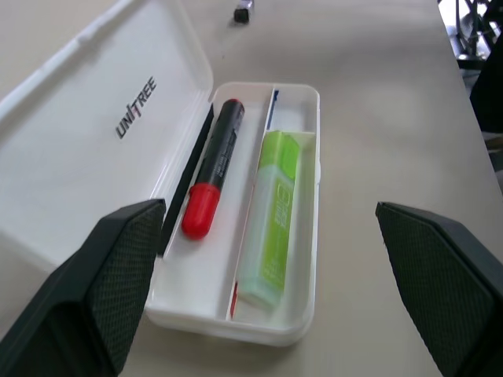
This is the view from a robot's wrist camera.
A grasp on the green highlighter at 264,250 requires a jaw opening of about 2.5 centimetres.
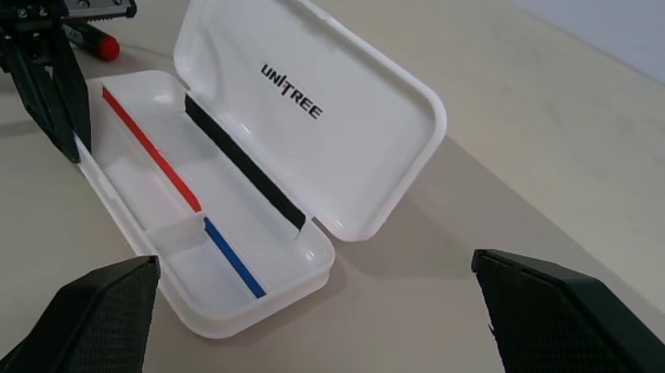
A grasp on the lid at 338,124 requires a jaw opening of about 9.3 centimetres.
